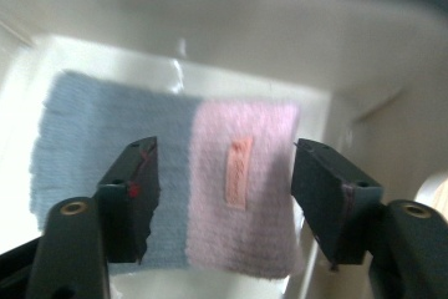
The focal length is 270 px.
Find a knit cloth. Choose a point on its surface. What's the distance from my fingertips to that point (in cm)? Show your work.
Where the fingertips would meet: pixel (224, 167), depth: about 11.4 cm
Knit cloth: pixel (240, 239), depth: about 12.7 cm
Forward = object depth - fingertip depth = 12.7 - 11.4 = 1.3 cm
Right of the fingertips: about 0.9 cm
Down from the fingertips: about 3.5 cm
Straight-line distance = sqrt(forward^2 + right^2 + down^2) = sqrt(1.3^2 + 0.9^2 + 3.5^2) = 3.8 cm
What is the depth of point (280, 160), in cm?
11.1
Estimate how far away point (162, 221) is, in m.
0.141
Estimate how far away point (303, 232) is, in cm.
14.6
